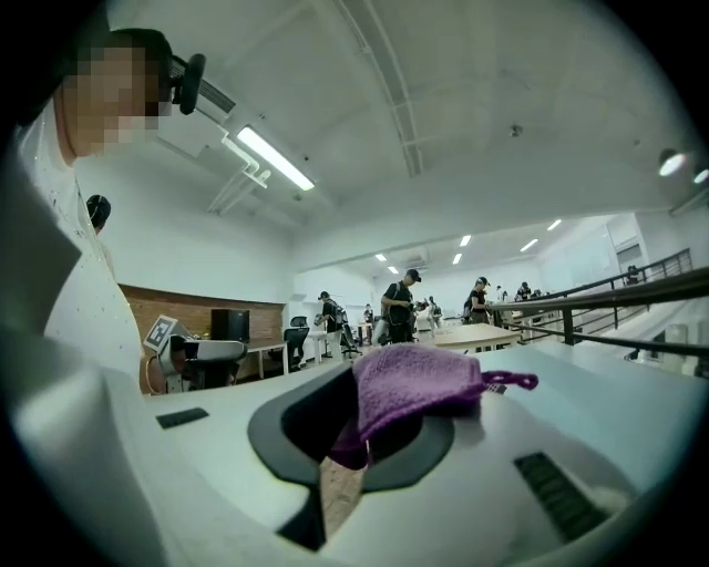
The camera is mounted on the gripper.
By my estimate, the surface at (401, 188) is 2.7 m from the camera.
By my estimate, the surface at (257, 199) is 2.6 m from the camera.
By my estimate, the surface at (479, 182) is 2.1 m from the camera.
By my estimate, the surface at (203, 310) is 2.0 m from the camera.
